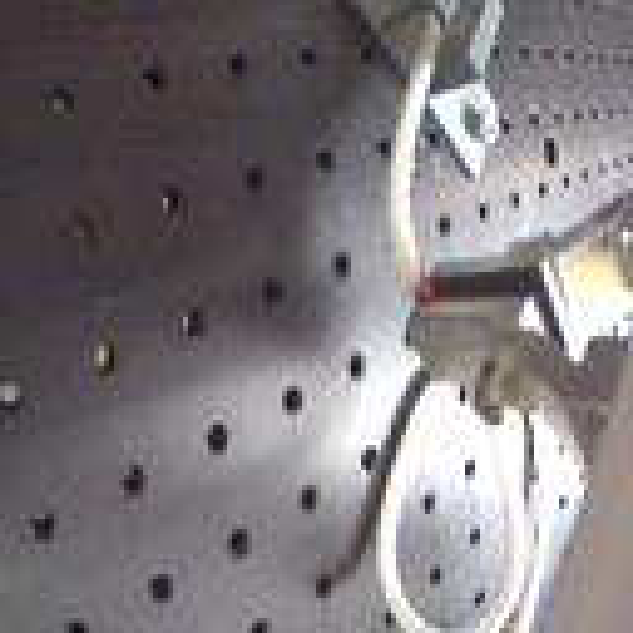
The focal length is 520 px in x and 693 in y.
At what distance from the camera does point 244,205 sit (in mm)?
140

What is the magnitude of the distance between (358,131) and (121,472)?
104 millimetres

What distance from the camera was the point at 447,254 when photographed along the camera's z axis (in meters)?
0.187

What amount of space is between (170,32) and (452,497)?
0.520 feet

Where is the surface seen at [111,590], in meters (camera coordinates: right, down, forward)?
(-0.055, 0.053, 0.122)

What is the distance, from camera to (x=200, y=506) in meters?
0.136

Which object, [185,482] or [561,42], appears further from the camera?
[561,42]

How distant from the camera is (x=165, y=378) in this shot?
129mm

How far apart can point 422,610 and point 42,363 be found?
6.03 inches

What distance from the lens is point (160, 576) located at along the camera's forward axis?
5.46 inches

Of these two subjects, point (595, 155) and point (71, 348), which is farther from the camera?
point (595, 155)

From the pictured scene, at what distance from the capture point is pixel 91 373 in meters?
0.118

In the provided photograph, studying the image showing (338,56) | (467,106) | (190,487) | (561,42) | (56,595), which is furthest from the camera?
(561,42)

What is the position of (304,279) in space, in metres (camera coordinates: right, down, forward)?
(-0.005, -0.009, 0.152)

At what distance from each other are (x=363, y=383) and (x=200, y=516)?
2.41 inches

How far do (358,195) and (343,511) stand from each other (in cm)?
7.6

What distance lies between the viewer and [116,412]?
0.400 feet

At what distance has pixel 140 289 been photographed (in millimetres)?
125

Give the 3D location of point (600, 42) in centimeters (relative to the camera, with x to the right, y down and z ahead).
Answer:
(16.6, -12.5, 26.3)

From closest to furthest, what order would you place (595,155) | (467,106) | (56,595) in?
(56,595) → (467,106) → (595,155)

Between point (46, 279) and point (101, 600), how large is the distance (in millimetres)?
64

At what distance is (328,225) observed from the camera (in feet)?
0.512
